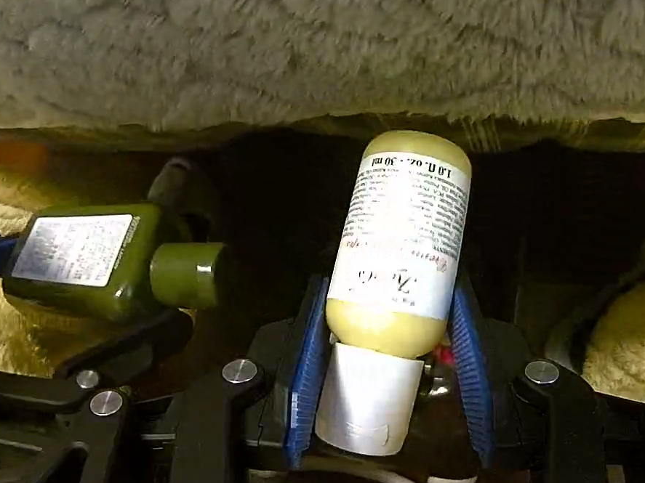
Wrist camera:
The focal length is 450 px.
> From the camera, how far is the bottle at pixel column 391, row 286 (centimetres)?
9.7
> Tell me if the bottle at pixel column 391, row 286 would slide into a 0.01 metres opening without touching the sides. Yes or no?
No.
